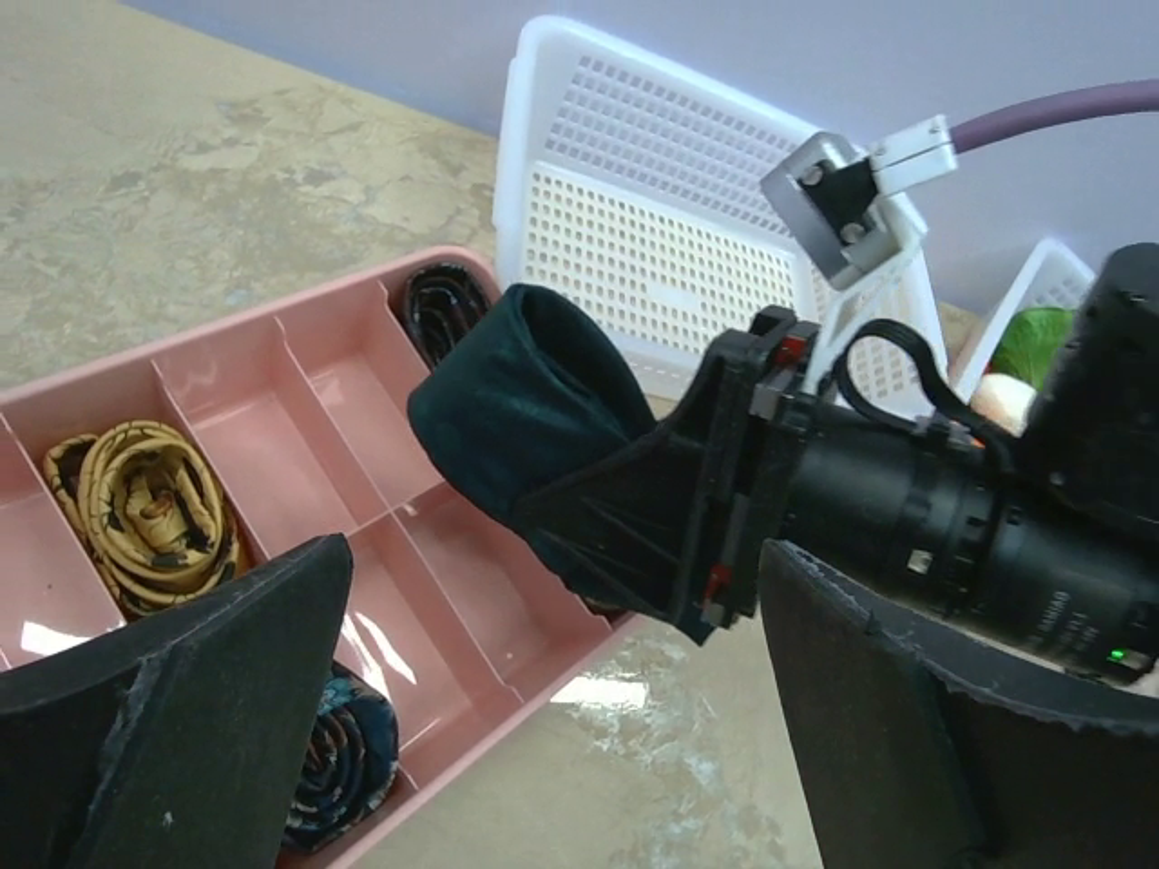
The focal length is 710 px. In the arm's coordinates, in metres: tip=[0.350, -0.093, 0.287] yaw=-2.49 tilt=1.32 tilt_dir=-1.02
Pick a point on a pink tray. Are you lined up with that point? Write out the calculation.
Pink tray: at (287, 390)
Going straight down, the gripper lands at: (367, 697)
Offset right in the picture ≈ -0.069 m
Offset up in the picture ≈ 0.151 m
Picture right, in the arm's axes = (cos(yaw), sin(yaw)) = (cos(-2.49), sin(-2.49)) = (-0.795, -0.606)
Picture up, in the arm's axes = (-sin(yaw), cos(yaw)) = (0.606, -0.795)
Move = offset right · picture right + offset up · picture up = -0.069 · (-0.795, -0.606) + 0.151 · (0.606, -0.795) = (0.146, -0.078) m
Target = tip + move = (0.350, -0.093) + (0.146, -0.078) = (0.496, -0.171) m
Length of the move = √(0.146² + (-0.078)²) = 0.166 m
Lined up (within 0.02 m)? 0.166 ≥ 0.02, so no
